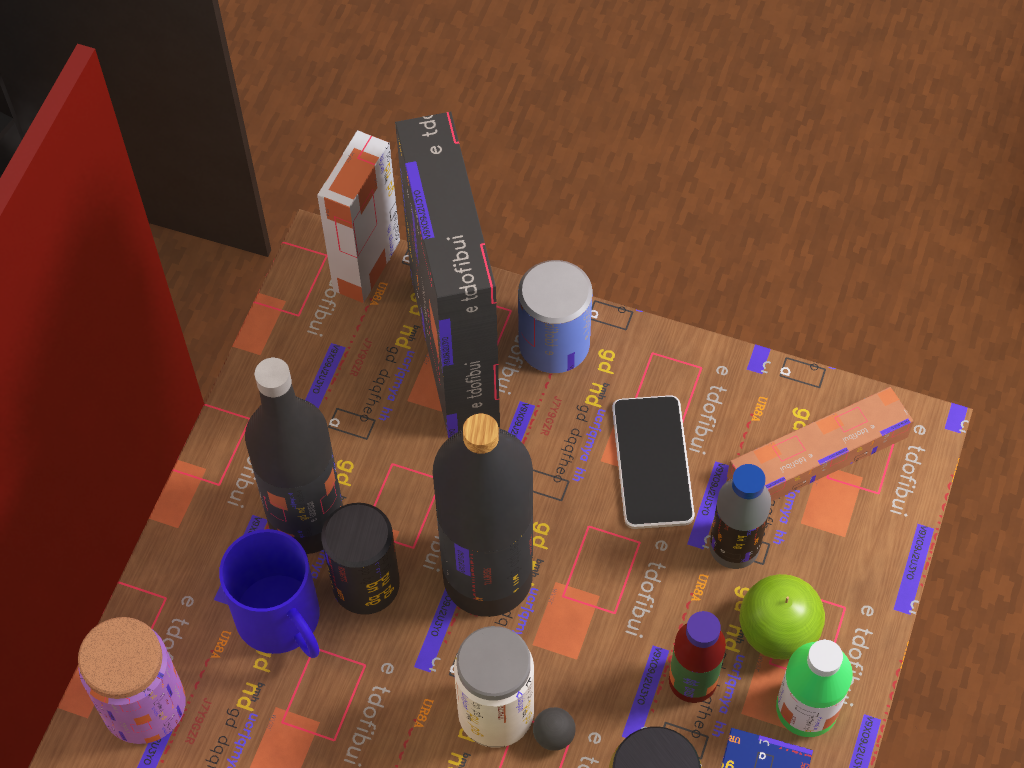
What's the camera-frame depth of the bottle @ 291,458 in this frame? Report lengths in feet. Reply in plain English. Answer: Around 5.9 ft.
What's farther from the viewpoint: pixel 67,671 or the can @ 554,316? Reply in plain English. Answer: Pixel 67,671 is deeper.
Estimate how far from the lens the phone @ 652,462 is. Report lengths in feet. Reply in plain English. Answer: About 6.6 ft from the camera.
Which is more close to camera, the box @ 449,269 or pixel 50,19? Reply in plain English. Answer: That's the box @ 449,269.
